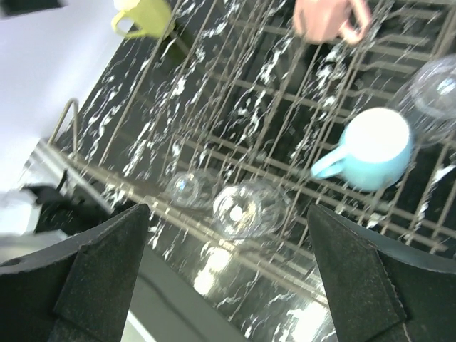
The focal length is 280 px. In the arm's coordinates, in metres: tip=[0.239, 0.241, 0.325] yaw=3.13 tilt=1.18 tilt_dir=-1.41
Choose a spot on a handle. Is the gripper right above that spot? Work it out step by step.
Handle: pixel (328, 167)
Going straight down, the gripper lands at: (309, 237)
Error right in the image: about 0.042 m
Error up in the image: about 0.078 m
Image right, in the arm's axes = (cos(yaw), sin(yaw)) = (cos(3.13), sin(3.13)) = (-1.000, 0.012)
Image up, in the arm's axes = (-sin(yaw), cos(yaw)) = (-0.012, -1.000)
Move = error right * image right + error up * image up = 0.042 * (-1.000, 0.012) + 0.078 * (-0.012, -1.000) = (-0.043, -0.077) m
Target = tip + move = (0.239, 0.241) + (-0.043, -0.077) = (0.196, 0.164) m
Length of the move = sqrt((-0.043)^2 + (-0.077)^2) = 0.088 m
Lined up (within 0.02 m)? 0.088 >= 0.02, so no
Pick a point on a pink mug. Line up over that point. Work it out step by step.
Pink mug: pixel (320, 21)
Going straight down, the gripper lands at: (309, 237)
Error right in the image: about 0.054 m
Error up in the image: about 0.295 m
Image right, in the arm's axes = (cos(yaw), sin(yaw)) = (cos(3.13), sin(3.13)) = (-1.000, 0.012)
Image up, in the arm's axes = (-sin(yaw), cos(yaw)) = (-0.012, -1.000)
Move = error right * image right + error up * image up = 0.054 * (-1.000, 0.012) + 0.295 * (-0.012, -1.000) = (-0.058, -0.294) m
Target = tip + move = (0.239, 0.241) + (-0.058, -0.294) = (0.181, -0.053) m
Length of the move = sqrt((-0.058)^2 + (-0.294)^2) = 0.300 m
Lined up before the move (within 0.02 m)? 0.300 >= 0.02, so no
